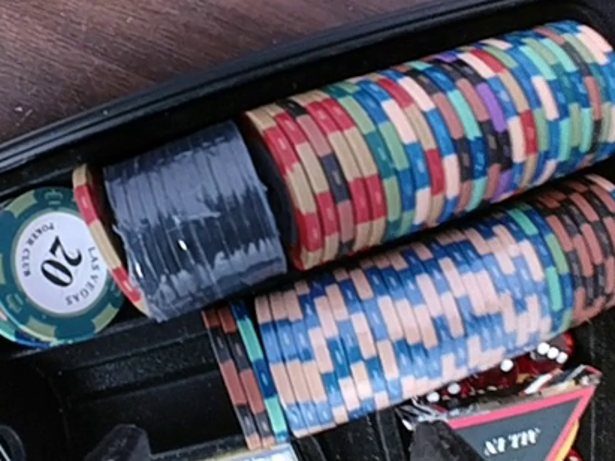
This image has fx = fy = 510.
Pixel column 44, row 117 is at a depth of 13.2 centimeters.
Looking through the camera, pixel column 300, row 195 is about 10.2 centimeters away.
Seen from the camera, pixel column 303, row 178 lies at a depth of 10.1 centimeters.
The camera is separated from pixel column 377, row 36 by 10.7 centimeters.
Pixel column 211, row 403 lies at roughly 14.8 centimeters from the camera.
